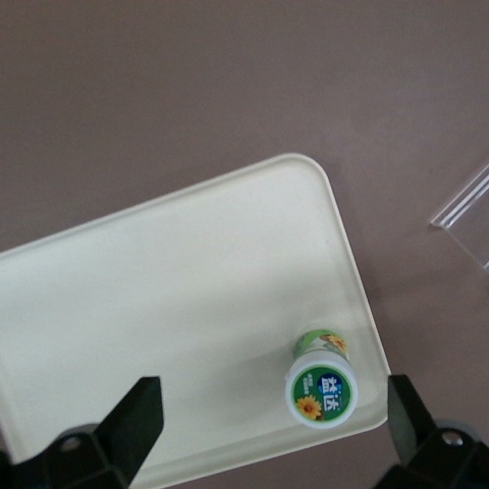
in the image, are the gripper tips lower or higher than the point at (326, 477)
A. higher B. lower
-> A. higher
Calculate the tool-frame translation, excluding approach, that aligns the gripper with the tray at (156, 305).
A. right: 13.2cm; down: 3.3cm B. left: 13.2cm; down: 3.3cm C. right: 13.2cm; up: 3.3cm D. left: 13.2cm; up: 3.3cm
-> B. left: 13.2cm; down: 3.3cm
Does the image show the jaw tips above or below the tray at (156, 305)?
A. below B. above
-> A. below
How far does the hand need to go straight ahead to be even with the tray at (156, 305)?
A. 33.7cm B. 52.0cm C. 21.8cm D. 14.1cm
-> C. 21.8cm
